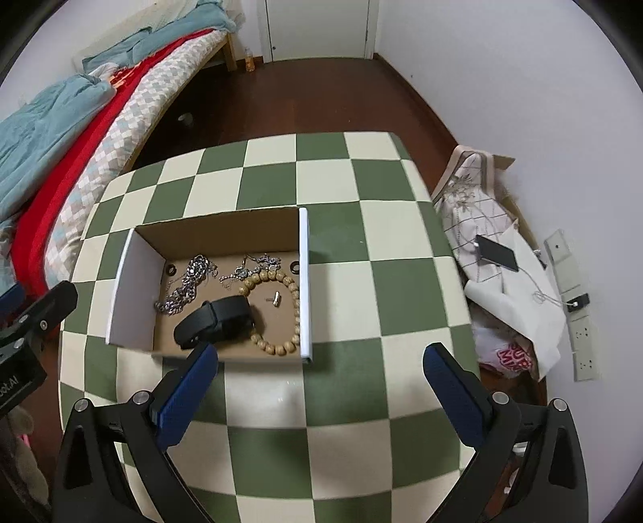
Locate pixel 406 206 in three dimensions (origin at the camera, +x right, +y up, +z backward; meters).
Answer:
(0.108, 0.083, -0.290)

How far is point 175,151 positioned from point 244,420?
1309 mm

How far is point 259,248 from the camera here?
0.252 meters

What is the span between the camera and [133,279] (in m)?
0.196

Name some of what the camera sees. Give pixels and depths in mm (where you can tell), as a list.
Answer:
- shallow cardboard box [139,282]: 205 mm
- phone [496,252]: 533 mm
- silver chain [189,282]
- wooden bead bracelet [281,318]
- power strip [579,334]
- black wristband [217,322]: 185 mm

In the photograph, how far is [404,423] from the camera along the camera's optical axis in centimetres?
19.3

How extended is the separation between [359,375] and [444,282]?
0.136m

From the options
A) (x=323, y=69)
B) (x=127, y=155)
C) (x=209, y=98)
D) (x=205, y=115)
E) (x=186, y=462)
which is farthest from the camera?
(x=323, y=69)

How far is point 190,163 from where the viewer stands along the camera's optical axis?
1.083 feet

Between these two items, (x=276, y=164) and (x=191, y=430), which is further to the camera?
(x=276, y=164)

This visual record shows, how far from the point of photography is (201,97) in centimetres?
126.6

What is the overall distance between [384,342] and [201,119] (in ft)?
4.995

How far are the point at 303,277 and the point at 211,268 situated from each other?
13.4 cm

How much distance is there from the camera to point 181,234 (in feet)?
0.716

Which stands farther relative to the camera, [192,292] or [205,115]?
[205,115]

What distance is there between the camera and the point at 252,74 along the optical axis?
1.388 meters

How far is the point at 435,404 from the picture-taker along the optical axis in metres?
0.199

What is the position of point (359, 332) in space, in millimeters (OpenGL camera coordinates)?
(37, -57, -230)
